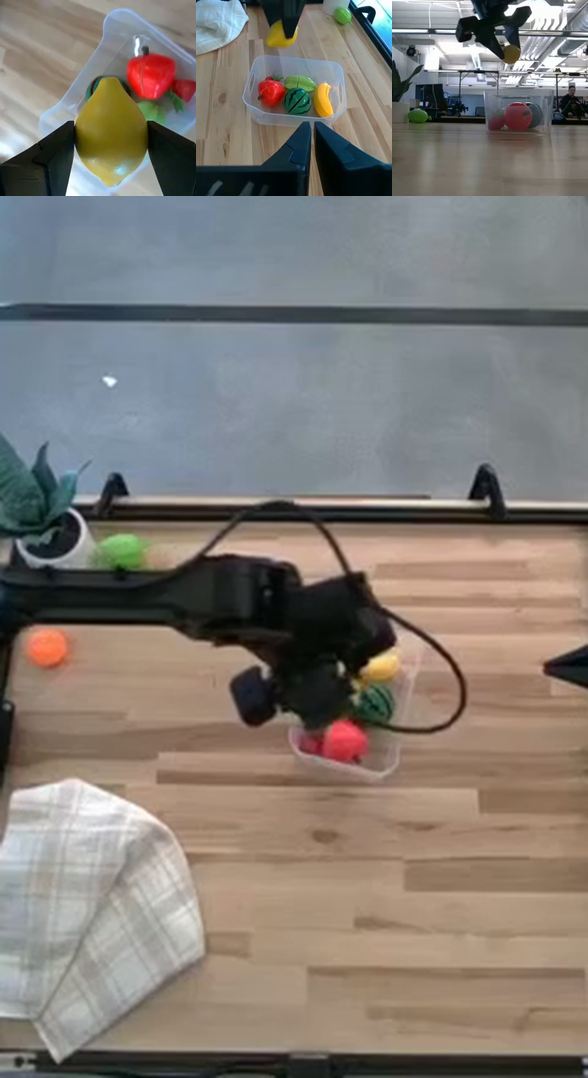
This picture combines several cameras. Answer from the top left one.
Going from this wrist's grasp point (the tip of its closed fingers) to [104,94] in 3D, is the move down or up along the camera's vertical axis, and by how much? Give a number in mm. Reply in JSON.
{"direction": "up", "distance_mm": 22}

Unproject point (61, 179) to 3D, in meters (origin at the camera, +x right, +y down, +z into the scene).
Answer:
(-0.016, 0.036, 0.078)

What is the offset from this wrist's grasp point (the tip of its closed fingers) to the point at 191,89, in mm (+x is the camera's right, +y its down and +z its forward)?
(103, -30, 102)

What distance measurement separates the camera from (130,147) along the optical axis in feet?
0.299

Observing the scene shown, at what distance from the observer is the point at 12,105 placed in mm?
387

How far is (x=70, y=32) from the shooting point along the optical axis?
300 mm

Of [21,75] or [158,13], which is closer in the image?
[158,13]

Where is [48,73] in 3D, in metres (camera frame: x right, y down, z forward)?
(-0.094, -0.047, 0.333)

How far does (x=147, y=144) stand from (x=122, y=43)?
198 millimetres

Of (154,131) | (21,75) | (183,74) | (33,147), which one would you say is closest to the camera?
(33,147)

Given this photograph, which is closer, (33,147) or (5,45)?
(33,147)

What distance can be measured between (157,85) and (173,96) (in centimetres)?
3.3

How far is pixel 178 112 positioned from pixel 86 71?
0.155 metres

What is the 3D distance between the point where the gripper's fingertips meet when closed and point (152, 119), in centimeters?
13.0

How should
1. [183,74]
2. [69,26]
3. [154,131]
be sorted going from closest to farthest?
1. [154,131]
2. [183,74]
3. [69,26]

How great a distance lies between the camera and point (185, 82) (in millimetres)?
213

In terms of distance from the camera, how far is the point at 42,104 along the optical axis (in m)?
0.350

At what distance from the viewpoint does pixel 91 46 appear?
0.288m

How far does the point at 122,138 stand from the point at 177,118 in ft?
0.614

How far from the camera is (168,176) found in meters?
0.080

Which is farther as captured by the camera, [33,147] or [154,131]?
[154,131]

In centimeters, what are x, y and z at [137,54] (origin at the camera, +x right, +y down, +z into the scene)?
(5.9, -6.4, 25.9)

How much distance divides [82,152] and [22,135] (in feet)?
1.111

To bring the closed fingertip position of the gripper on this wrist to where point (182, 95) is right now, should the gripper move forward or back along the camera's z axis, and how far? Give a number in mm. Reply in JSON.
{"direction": "forward", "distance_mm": 103}

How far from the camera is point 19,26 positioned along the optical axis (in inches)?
13.57

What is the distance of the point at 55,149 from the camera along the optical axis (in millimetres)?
70

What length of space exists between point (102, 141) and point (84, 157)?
0.051 feet
